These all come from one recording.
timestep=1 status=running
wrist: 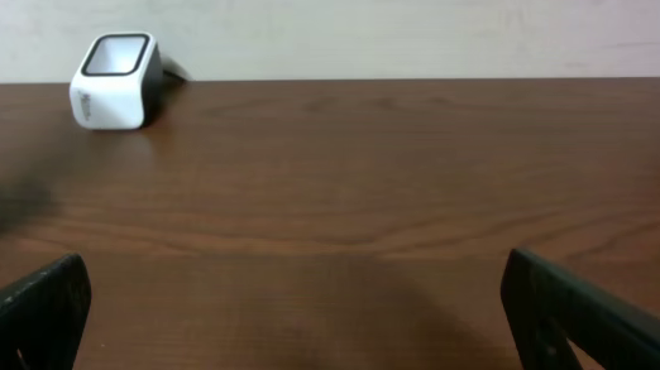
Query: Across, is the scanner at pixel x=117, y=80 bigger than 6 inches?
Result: no
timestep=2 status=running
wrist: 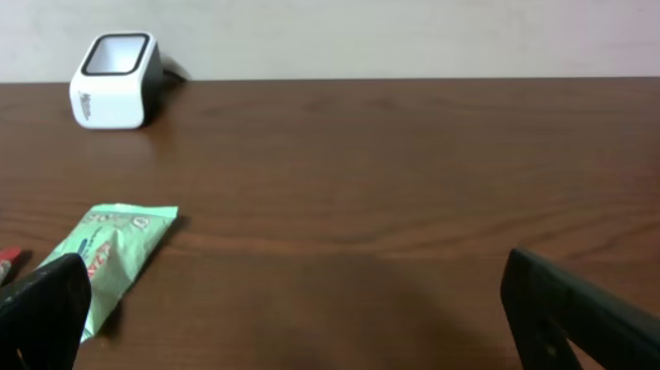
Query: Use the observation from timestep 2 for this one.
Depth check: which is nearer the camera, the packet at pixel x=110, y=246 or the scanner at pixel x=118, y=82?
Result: the packet
